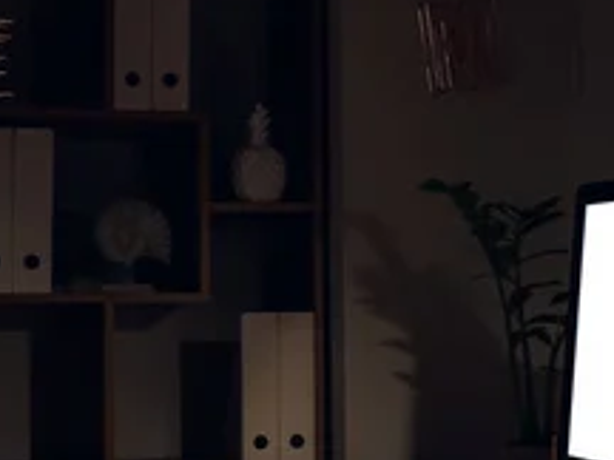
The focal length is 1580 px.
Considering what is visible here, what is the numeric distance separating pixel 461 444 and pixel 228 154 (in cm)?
77

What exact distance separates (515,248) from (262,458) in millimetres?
635

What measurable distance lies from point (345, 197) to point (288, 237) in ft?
0.84

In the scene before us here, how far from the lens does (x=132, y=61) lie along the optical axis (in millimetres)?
3007

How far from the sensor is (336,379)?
3.07 m

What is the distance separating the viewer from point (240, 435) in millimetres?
3016

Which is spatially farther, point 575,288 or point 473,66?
point 473,66

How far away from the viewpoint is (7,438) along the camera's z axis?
3.24 meters

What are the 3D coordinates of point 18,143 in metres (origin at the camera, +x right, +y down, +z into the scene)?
(-0.54, -0.16, 2.99)

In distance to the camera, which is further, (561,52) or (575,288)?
(561,52)

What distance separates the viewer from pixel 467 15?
121 inches

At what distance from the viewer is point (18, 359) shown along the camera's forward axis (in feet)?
10.7

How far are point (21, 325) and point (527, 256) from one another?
107 cm

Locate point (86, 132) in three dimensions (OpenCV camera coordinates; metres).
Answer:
(-0.44, -0.19, 3.18)

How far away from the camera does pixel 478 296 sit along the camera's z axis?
3.11 metres

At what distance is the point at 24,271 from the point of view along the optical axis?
118 inches

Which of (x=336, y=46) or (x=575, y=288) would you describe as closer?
(x=575, y=288)

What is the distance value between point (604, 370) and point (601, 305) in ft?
0.28

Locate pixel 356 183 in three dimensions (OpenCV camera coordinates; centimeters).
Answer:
(10, -9, 304)

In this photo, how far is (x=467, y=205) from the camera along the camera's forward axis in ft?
9.39

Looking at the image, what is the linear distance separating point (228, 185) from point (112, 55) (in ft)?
1.29
